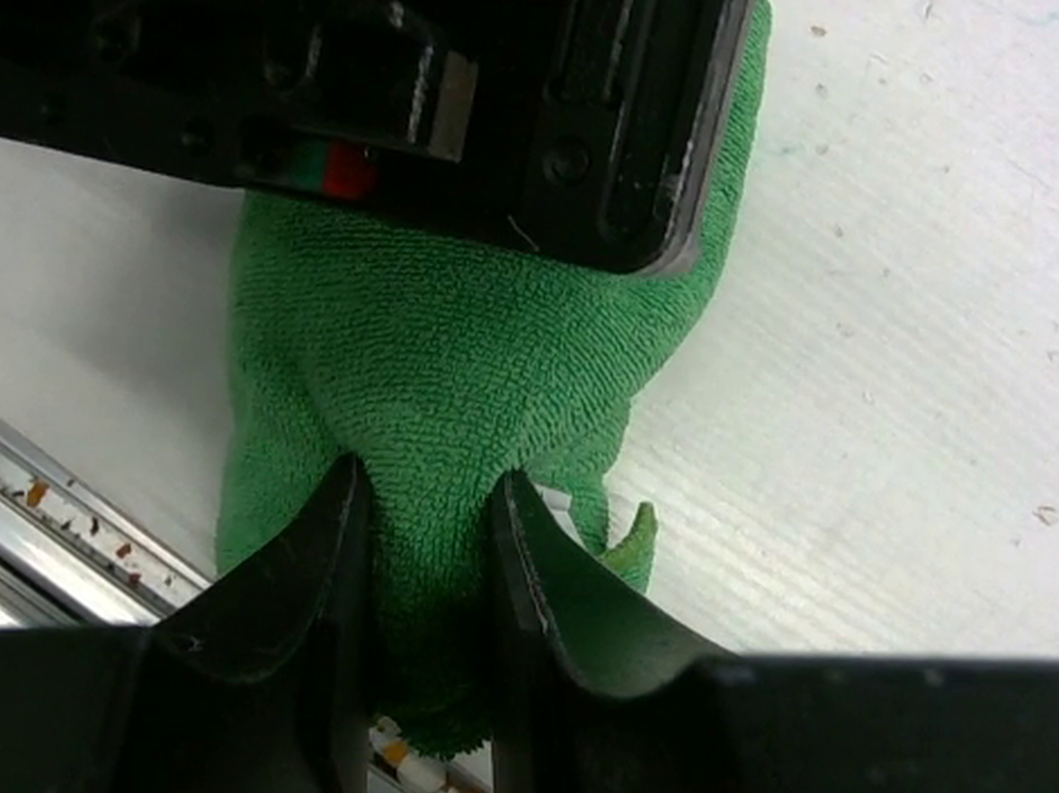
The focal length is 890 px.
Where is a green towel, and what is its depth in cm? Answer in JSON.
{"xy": [449, 361], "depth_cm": 13.2}
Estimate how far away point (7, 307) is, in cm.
19.0
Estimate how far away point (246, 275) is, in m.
0.147
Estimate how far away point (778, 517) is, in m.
0.187
